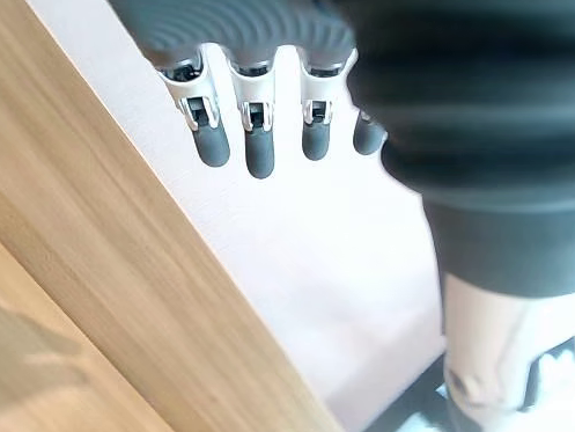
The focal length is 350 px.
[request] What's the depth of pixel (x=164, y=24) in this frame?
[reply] 2.9 in
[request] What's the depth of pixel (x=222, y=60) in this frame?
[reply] 8.1 in
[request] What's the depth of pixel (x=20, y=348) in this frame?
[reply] 4.2 in
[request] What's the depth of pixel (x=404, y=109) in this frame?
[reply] 1.9 in
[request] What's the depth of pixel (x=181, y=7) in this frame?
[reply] 2.7 in
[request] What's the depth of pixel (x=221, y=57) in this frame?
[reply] 8.1 in
